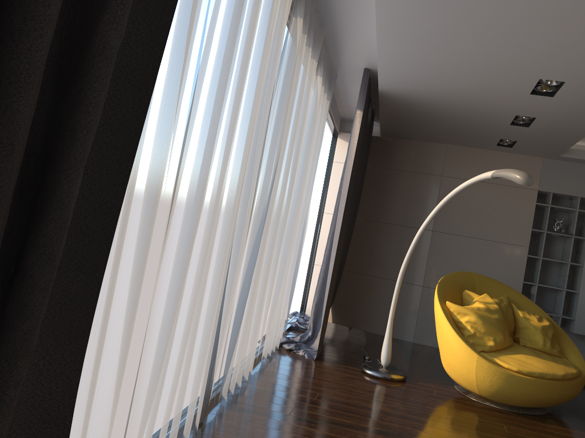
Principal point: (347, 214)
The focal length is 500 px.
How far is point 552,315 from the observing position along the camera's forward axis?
5928 millimetres

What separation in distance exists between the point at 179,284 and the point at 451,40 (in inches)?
93.2

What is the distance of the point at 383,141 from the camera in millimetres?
6537

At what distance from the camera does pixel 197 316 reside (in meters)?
2.23

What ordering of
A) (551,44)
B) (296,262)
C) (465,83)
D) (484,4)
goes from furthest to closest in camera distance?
(296,262) > (465,83) > (551,44) > (484,4)

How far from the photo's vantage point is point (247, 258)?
9.72 ft

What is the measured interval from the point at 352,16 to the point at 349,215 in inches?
90.5

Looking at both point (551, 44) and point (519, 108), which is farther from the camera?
point (519, 108)

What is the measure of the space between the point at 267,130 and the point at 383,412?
200 cm

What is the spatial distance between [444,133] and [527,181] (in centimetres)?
260

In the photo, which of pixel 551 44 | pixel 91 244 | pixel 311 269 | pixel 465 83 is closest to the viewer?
pixel 91 244

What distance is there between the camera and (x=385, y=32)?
334 centimetres

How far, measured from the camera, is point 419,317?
6161 millimetres

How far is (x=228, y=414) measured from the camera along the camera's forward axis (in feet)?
9.34

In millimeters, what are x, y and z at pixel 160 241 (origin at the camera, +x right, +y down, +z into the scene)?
(-648, 95, 1737)

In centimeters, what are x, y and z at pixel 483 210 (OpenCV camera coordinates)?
(165, -4, 614)

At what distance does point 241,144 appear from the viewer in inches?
94.9

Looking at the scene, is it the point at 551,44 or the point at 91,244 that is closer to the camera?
the point at 91,244

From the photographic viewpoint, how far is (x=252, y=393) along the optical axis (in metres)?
3.28

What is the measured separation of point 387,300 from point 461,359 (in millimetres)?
2498

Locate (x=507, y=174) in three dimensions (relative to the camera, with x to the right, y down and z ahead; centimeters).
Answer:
(108, -26, 338)

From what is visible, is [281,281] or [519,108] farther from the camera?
[519,108]

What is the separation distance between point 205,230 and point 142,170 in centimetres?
62
